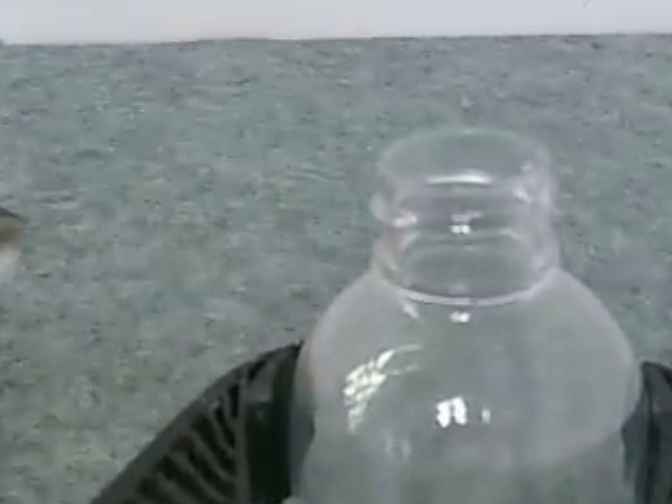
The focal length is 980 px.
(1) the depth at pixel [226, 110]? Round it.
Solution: It's about 50 centimetres away.
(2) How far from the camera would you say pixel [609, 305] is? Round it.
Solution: Around 41 centimetres.
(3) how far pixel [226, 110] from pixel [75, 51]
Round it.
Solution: Roughly 9 centimetres in a straight line.
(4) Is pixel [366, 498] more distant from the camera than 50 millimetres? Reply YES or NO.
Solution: YES
